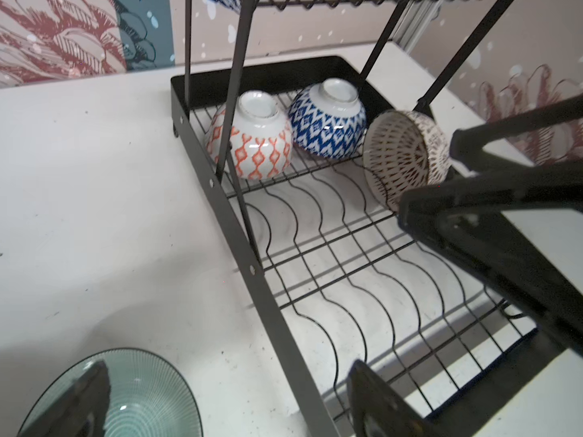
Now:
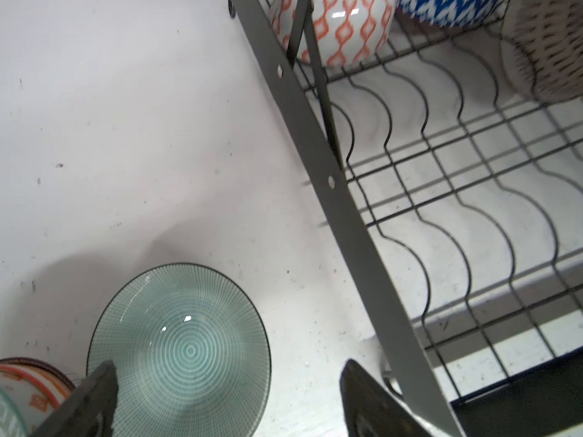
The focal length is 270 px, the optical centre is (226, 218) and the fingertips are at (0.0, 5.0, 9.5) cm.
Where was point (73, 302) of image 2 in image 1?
out of view
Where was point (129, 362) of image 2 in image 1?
out of view
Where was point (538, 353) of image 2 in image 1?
[422, 409]
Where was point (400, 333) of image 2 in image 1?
[316, 406]
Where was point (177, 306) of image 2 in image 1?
[112, 396]
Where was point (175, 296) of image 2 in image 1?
[112, 385]
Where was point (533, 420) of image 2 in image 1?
out of view
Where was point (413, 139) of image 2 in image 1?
[314, 235]
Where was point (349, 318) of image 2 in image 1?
[277, 394]
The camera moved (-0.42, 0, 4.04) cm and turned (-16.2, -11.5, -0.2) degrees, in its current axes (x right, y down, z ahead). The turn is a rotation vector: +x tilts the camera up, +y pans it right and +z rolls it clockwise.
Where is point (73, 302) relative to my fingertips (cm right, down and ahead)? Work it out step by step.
Same point in image 1: out of view, so can't triangulate
Estimated depth: about 23.4 cm
Right of the camera: about -13.2 cm
Down from the camera: about 6.8 cm
Offset = (right, down, depth) - fingertips = (-13.2, 6.8, 23.4) - (0.0, 5.0, 9.5) = (-13.2, 1.8, 13.9) cm
Is that point where the fingertips would close? no
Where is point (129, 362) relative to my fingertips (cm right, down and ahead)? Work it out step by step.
Same point in image 1: out of view, so can't triangulate
Estimated depth: about 19.7 cm
Right of the camera: about -7.0 cm
Down from the camera: about 9.9 cm
Offset = (right, down, depth) - fingertips = (-7.0, 9.9, 19.7) - (0.0, 5.0, 9.5) = (-7.0, 4.9, 10.2) cm
Is that point where the fingertips would close? no
